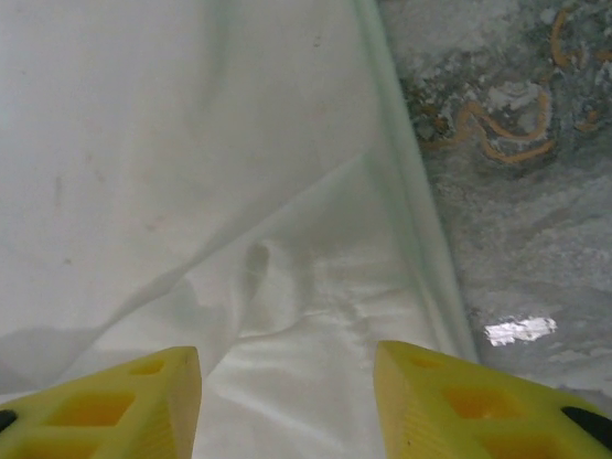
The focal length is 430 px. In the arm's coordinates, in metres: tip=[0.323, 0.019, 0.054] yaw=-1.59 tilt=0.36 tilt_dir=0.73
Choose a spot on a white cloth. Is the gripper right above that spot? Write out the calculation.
White cloth: pixel (174, 161)
Going straight down, the gripper lands at: (319, 293)
Error right in the image ≈ -0.045 m
Error up in the image ≈ 0.041 m
Image right, in the arm's axes = (cos(yaw), sin(yaw)) = (cos(-1.59), sin(-1.59)) = (-0.019, -1.000)
Image up, in the arm's axes = (-sin(yaw), cos(yaw)) = (1.000, -0.019)
Move = error right · image right + error up · image up = -0.045 · (-0.019, -1.000) + 0.041 · (1.000, -0.019) = (0.042, 0.044) m
Goal = tip + move = (0.323, 0.019) + (0.042, 0.044) = (0.365, 0.063) m
Length of the move = √(0.042² + 0.044²) = 0.061 m
Lined up (within 0.02 m)? 0.061 ≥ 0.02, so no
